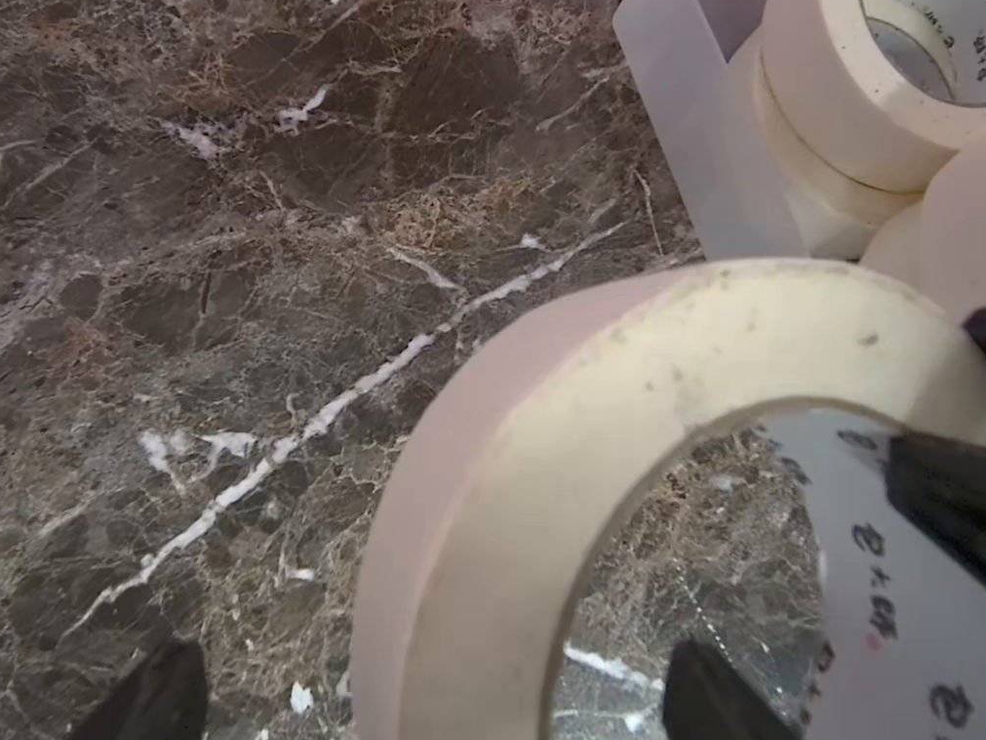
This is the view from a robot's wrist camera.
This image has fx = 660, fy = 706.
<question>To move the art tape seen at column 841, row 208 closer to the middle of the picture, which way would it have to go, left or right?</question>
<answer>left</answer>
<question>If this image were displayed mirrored, would the roll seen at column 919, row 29 show up on the right or left half?</question>
<answer>left</answer>
<question>If I poke the art tape on its right side, will it slide toward the centre of the photo?</question>
<answer>yes</answer>
<question>If you pull the roll toward the centre of the photo, on which side of it are you, left or right?</question>
<answer>left</answer>
